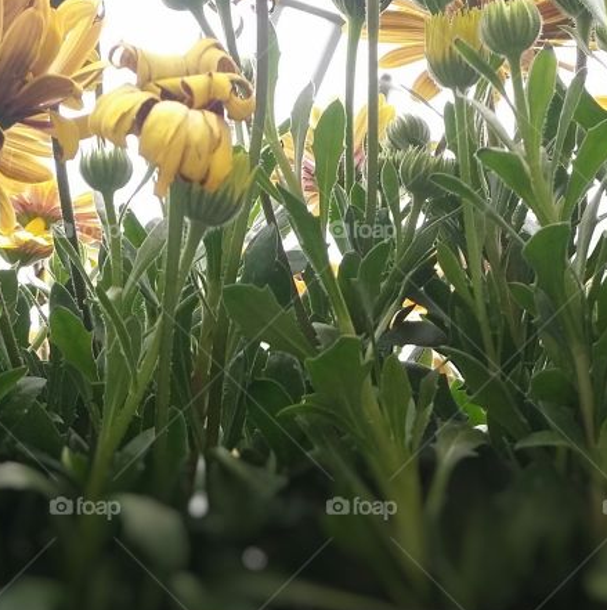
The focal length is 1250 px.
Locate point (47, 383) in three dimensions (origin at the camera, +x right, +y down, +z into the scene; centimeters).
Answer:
(-7, 2, 35)

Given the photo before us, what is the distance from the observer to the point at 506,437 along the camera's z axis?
0.31 m

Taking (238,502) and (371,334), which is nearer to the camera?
(238,502)

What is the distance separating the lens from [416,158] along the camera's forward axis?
37 centimetres

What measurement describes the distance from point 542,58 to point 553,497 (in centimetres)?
13

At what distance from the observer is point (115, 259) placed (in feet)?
1.13

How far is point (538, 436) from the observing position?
0.28 meters

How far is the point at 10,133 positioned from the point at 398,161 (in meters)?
0.12

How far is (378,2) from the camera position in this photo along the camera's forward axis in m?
0.35

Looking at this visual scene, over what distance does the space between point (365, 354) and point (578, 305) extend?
0.05 metres

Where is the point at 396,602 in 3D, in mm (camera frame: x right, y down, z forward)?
(19, 60, 258)

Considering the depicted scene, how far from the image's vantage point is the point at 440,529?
264 millimetres

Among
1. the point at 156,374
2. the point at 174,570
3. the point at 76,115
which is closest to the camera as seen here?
the point at 174,570

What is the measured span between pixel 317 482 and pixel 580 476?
59 millimetres

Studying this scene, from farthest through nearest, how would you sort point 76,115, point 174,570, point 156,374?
point 76,115 > point 156,374 > point 174,570

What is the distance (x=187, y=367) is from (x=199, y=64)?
9 cm

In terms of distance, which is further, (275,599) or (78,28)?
(78,28)

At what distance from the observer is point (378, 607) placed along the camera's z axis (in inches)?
10.1

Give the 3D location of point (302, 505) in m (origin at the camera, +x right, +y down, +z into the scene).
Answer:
(0.00, 0.04, 0.27)

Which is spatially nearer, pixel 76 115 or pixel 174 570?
pixel 174 570

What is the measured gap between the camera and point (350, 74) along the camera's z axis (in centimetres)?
40

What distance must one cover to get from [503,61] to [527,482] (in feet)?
0.59

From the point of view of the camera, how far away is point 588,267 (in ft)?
1.12
